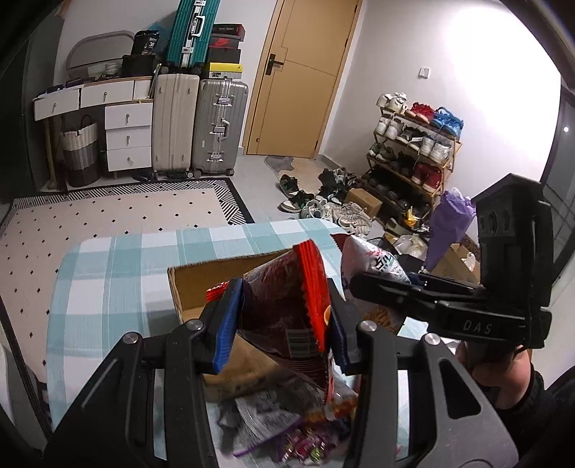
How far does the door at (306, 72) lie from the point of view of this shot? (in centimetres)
Approximately 184.4 centimetres.

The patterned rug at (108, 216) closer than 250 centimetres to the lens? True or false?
true

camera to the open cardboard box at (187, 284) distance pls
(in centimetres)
Roughly 27.2 centimetres from the viewpoint.

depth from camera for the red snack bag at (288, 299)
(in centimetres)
It's 8.8 centimetres away.

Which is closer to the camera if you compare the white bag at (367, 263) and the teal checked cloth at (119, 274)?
Pretty sure it's the white bag.

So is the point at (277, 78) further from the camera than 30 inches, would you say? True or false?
true

